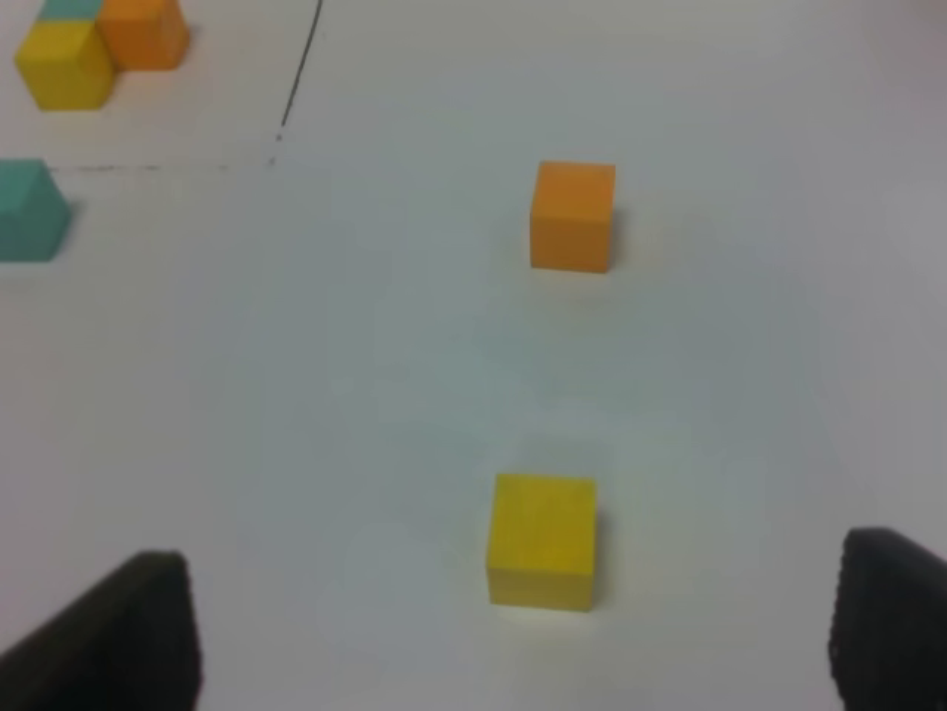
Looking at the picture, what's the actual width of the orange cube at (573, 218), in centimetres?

3.7cm

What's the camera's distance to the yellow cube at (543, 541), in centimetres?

31.5cm

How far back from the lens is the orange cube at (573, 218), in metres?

0.411m

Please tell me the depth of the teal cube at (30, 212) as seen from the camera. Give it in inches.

17.6in

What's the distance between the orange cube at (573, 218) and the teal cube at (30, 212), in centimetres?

26.6cm

